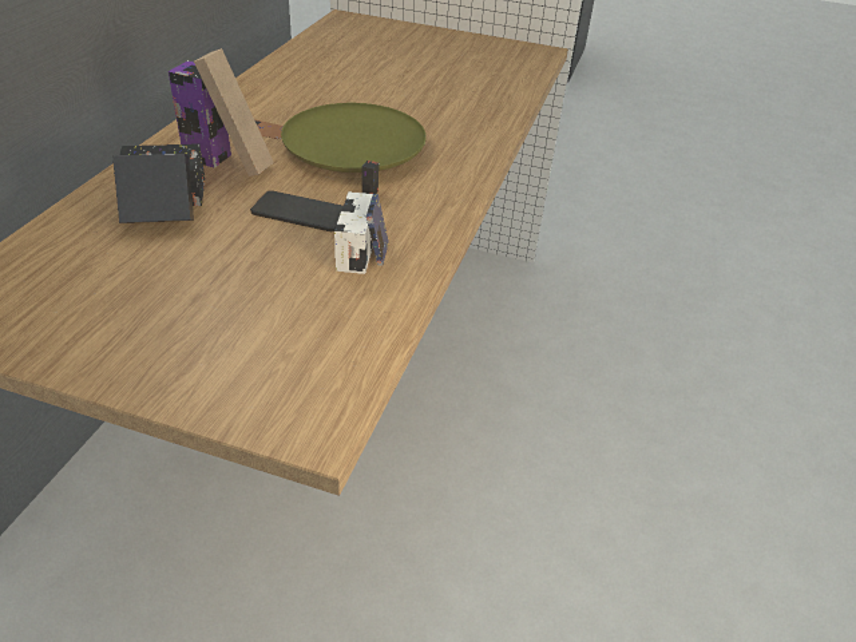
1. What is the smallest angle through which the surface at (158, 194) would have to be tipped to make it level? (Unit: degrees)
56 deg
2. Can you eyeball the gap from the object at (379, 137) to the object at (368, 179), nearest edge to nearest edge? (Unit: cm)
2.6 cm
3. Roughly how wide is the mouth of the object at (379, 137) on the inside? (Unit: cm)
26.3 cm
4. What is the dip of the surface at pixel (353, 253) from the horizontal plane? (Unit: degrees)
90 deg
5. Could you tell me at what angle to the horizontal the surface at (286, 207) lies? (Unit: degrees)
0 deg
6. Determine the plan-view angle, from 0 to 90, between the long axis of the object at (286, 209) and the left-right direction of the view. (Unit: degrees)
17 deg
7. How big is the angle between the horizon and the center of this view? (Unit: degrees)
40 deg
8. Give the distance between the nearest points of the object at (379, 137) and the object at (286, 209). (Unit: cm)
8.4 cm
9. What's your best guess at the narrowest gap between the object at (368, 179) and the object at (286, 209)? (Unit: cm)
5.3 cm
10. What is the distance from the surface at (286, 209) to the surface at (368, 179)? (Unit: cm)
14.4 cm
